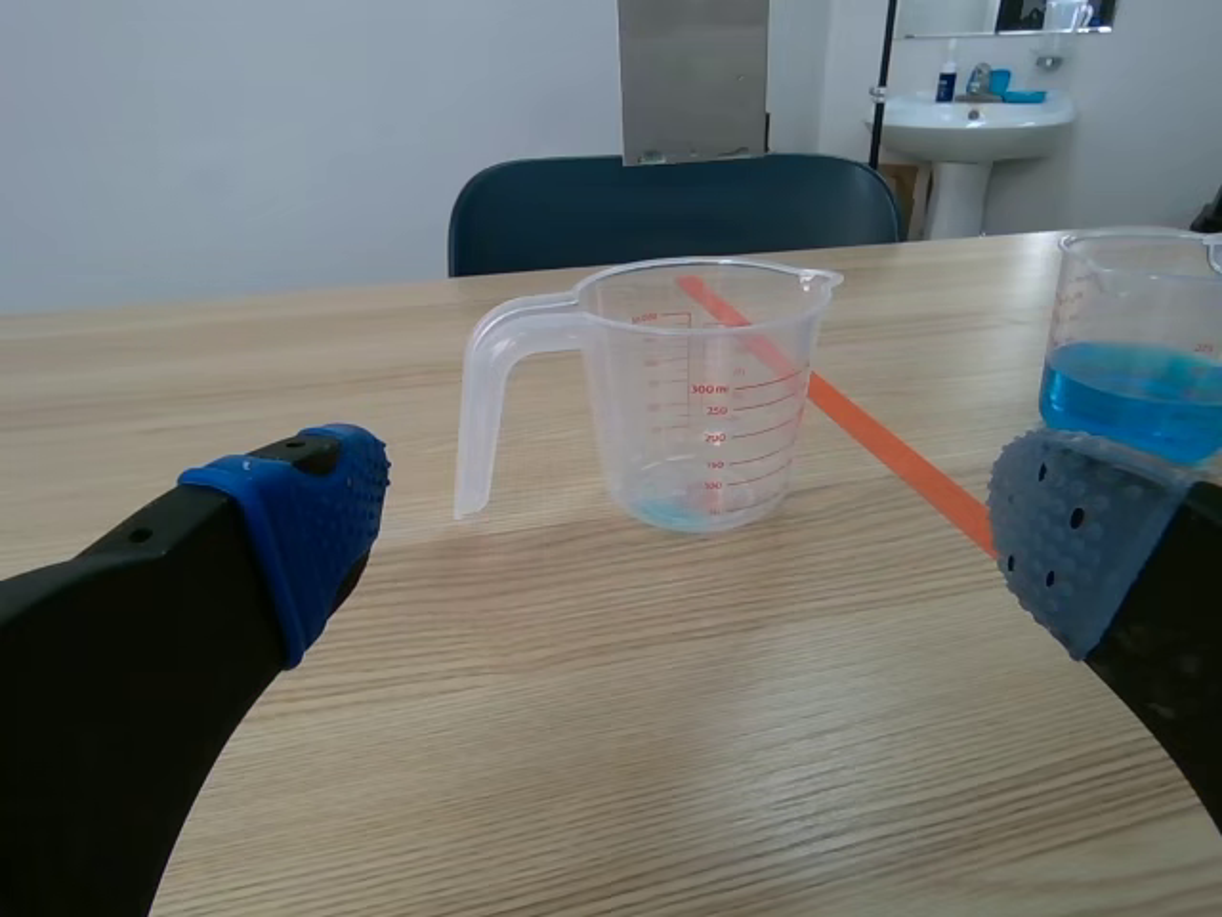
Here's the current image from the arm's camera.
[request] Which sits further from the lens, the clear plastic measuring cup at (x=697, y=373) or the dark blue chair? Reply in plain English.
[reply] Comparing the dark blue chair with the clear plastic measuring cup at (x=697, y=373), the object at greater depth is the dark blue chair.
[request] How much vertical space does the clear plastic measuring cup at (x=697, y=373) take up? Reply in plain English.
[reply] In this pose, the height of the clear plastic measuring cup at (x=697, y=373) is 0.088 metres.
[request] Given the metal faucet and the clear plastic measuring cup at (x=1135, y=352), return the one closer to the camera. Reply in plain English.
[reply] Weighing the metal faucet against the clear plastic measuring cup at (x=1135, y=352) for camera distance, the nearer is the clear plastic measuring cup.
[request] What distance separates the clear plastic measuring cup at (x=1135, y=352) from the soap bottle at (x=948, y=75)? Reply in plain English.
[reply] The straight-line distance between the clear plastic measuring cup at (x=1135, y=352) and the soap bottle at (x=948, y=75) is 1.815 metres.
